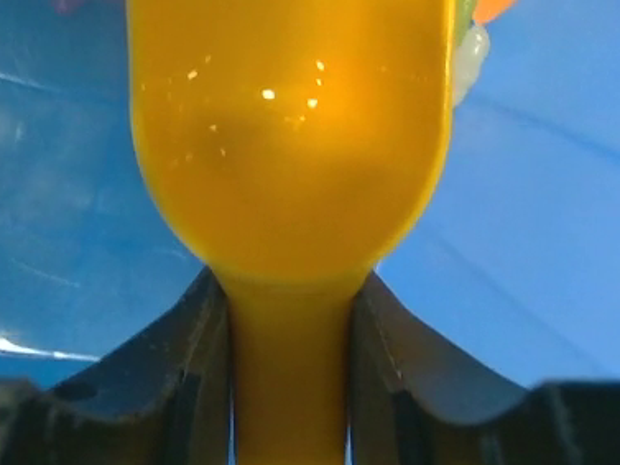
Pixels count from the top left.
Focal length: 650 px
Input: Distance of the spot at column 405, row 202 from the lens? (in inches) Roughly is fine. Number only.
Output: 5
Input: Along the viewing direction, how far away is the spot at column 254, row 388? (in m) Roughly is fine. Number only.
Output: 0.12
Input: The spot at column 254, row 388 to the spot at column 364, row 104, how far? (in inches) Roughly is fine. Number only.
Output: 2
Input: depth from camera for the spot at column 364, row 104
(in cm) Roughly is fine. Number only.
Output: 12
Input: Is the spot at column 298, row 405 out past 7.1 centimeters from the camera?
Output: yes
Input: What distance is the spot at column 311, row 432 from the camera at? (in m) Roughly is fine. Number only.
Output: 0.12
